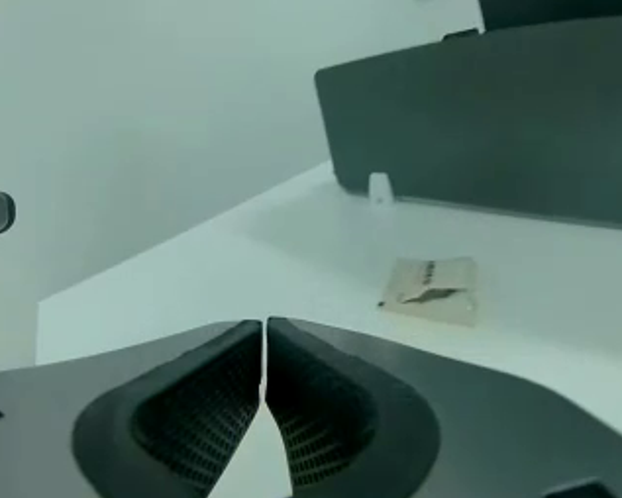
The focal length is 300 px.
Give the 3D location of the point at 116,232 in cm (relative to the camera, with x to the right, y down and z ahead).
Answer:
(-78.0, -3.5, 105.7)

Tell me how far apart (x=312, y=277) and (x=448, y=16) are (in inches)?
137.99

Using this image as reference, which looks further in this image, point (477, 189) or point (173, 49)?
point (173, 49)

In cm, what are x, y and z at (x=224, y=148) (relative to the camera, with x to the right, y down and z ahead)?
(-41.0, -47.3, 130.7)

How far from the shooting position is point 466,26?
94.16 inches

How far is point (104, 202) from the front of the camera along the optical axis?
993 millimetres

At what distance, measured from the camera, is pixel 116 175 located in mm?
997

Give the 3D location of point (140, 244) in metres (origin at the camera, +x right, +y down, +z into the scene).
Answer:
(-0.713, 0.006, 1.138)

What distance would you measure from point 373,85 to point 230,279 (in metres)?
0.368

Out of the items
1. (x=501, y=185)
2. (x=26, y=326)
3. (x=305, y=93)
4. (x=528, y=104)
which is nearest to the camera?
(x=528, y=104)

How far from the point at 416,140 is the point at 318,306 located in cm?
28.6

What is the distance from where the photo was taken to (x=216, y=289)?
40.7 cm

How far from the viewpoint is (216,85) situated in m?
1.192

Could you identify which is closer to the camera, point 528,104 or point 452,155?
point 528,104

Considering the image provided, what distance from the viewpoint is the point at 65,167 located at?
852 millimetres

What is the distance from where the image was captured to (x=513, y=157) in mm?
346

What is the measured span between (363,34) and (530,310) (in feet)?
7.612

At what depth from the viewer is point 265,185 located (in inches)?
60.07

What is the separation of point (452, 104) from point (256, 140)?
1.220m

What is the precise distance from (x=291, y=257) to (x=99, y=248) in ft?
3.260

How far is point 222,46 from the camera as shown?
3.786 feet

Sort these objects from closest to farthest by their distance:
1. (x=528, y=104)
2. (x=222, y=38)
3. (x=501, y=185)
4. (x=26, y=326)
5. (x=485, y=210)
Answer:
(x=528, y=104) → (x=501, y=185) → (x=485, y=210) → (x=26, y=326) → (x=222, y=38)

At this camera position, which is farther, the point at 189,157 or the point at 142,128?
the point at 189,157
